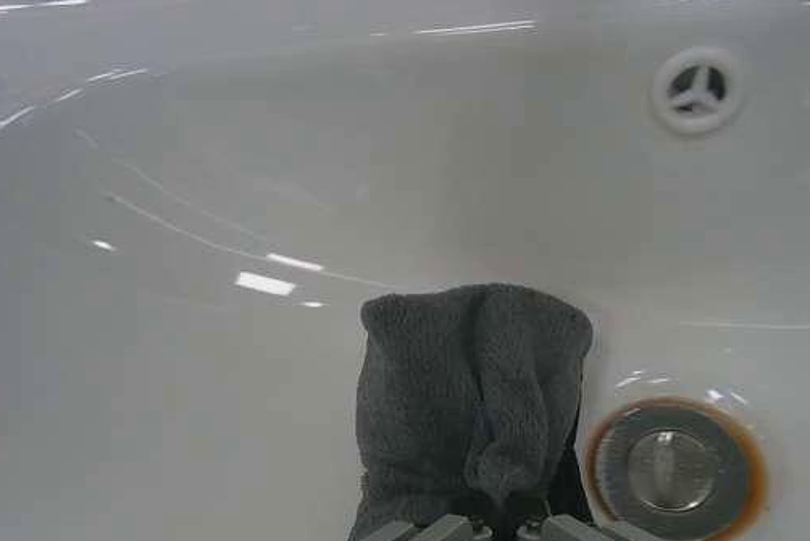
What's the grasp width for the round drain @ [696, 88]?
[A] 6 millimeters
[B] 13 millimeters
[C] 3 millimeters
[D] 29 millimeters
D
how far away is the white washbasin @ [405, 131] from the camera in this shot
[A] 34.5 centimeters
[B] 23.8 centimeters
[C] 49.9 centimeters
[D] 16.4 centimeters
B
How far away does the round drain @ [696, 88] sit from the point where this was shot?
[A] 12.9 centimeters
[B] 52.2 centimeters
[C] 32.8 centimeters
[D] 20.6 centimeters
D
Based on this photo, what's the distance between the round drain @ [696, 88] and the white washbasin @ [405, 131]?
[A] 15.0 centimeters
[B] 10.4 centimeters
B
